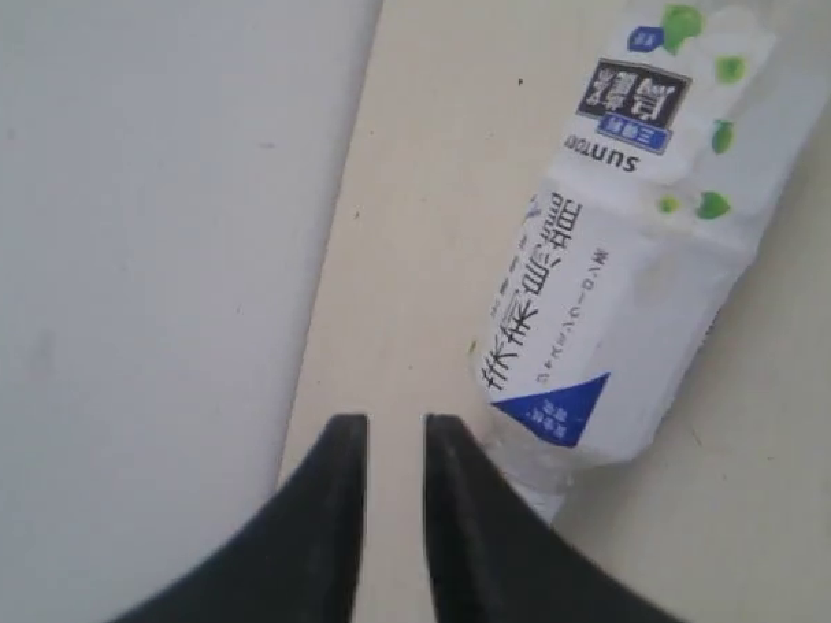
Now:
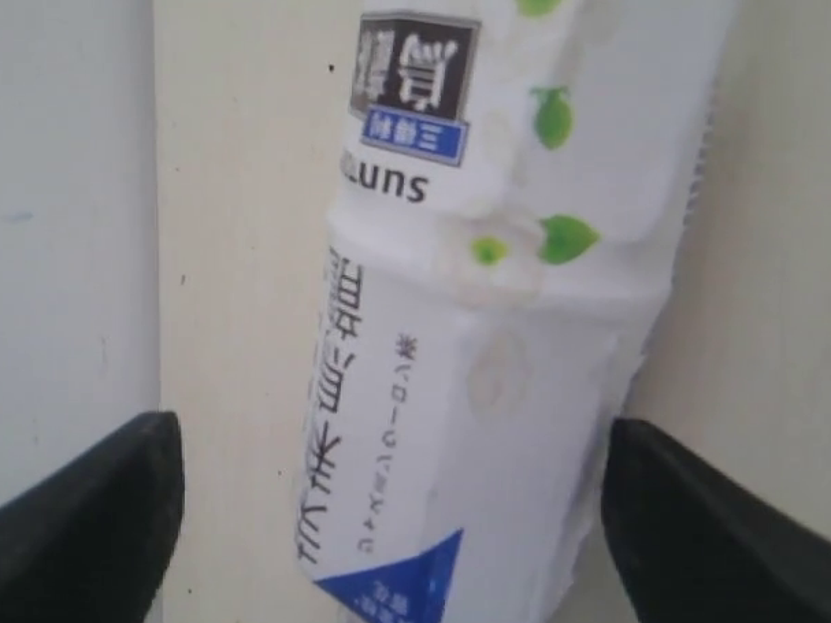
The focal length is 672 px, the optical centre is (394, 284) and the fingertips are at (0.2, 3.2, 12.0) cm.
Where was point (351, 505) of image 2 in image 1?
[536, 353]
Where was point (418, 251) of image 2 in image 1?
[622, 199]
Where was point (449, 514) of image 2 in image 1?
[606, 361]
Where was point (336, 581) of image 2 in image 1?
[513, 401]
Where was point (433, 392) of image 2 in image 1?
[613, 285]
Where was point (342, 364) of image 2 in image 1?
[550, 264]
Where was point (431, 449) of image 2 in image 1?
[602, 320]
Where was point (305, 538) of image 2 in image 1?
[497, 374]
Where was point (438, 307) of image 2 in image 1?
[628, 234]
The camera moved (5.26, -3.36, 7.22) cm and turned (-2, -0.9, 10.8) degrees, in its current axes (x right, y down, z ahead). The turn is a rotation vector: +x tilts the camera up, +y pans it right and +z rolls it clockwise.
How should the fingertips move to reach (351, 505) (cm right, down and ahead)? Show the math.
Match in image 1: (536, 353)
Lens distortion: small
Without the rotation = (536, 353) rotated by (2, 0.9, -10.8) degrees = (555, 301)
Shift in x = 555 − 351 = 204 px
Pixels from centre = 555 − 394 = 161 px
Depth = (focal length × move right − pixels from centre × move ahead) / shift = (672 × 5.26 − 161 × 7.22) / 204 = (3534.72 − 1162.42) / 204 = 2372.3 / 204 = 11.6 cm
Right of the camera = (x − centre x) × depth / focal length = (351 − 394) × 11.6 / 672 = -0.7 cm
Down from the camera = (y − centre y) × depth / focal length = (505 − 284) × 11.6 / 672 = 3.8 cm
Offset = (right, down, depth) − fingertips = (-0.7, 3.8, 11.6) − (0.2, 3.2, 12.0) = (-0.9, 0.6, -0.4) cm
Between the fingers? yes
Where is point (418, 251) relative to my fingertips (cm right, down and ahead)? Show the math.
Match in image 1: (622, 199)
Lens distortion: small
Without the rotation = (622, 199) rotated by (2, 0.9, -10.8) degrees = (613, 132)
Shift in x = 613 − 418 = 195 px
Pixels from centre = 613 − 394 = 219 px
Depth = (focal length × move right − pixels from centre × move ahead) / shift = (672 × 5.26 − 219 × 7.22) / 195 = (3534.72 − 1581.18) / 195 = 1953.54 / 195 = 10.0 cm
Right of the camera = (x − centre x) × depth / focal length = (418 − 394) × 10.0 / 672 = 0.4 cm
Down from the camera = (y − centre y) × depth / focal length = (251 − 284) × 10.0 / 672 = -0.5 cm
Offset = (right, down, depth) − fingertips = (0.4, -0.5, 10.0) − (0.2, 3.2, 12.0) = (0.2, -3.7, -2.0) cm
Between the fingers? no
